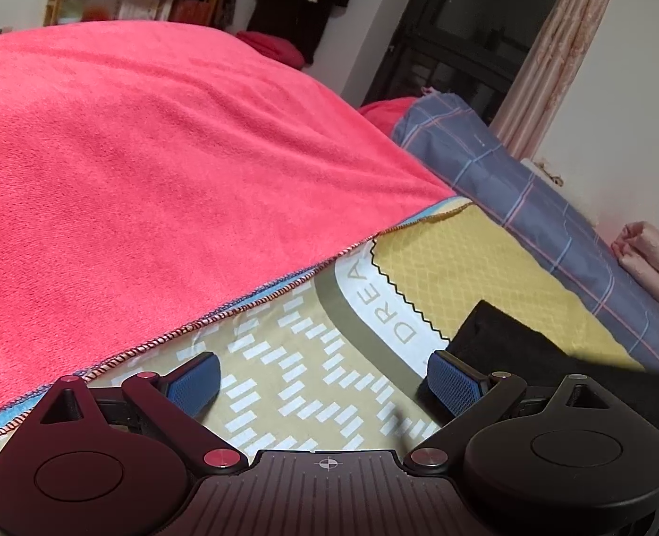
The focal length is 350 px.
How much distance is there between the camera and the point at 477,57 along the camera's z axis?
1.40 metres

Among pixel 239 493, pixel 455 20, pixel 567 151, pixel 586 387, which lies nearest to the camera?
pixel 239 493

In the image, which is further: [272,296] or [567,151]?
[567,151]

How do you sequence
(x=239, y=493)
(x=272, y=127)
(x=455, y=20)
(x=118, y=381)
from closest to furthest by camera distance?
1. (x=239, y=493)
2. (x=118, y=381)
3. (x=272, y=127)
4. (x=455, y=20)

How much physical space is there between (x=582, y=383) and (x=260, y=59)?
0.44 metres

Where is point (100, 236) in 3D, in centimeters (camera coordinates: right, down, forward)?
(-12.1, -1.7, 15.8)

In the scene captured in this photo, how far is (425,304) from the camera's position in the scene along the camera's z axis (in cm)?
27.1

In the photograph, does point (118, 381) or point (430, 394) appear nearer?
point (118, 381)

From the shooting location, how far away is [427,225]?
0.35 meters

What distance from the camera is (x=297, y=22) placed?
4.997ft

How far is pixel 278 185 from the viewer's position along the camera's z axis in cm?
28.5

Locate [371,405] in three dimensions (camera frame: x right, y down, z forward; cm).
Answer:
(2.3, 7.5, 18.2)

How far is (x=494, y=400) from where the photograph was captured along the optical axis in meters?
0.08

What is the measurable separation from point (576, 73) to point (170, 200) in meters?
1.56

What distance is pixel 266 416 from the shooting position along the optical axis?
0.494 feet

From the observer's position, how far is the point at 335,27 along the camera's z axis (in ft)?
5.12

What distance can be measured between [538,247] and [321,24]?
1579mm

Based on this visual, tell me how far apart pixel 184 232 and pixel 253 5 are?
1973 millimetres

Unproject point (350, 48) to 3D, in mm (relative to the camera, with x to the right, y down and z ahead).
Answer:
(109, -1130, 1570)

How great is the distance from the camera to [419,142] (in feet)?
2.84

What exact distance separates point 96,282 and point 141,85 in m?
0.16

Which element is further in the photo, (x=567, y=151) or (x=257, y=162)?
(x=567, y=151)

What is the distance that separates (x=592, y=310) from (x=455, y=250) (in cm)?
65.0
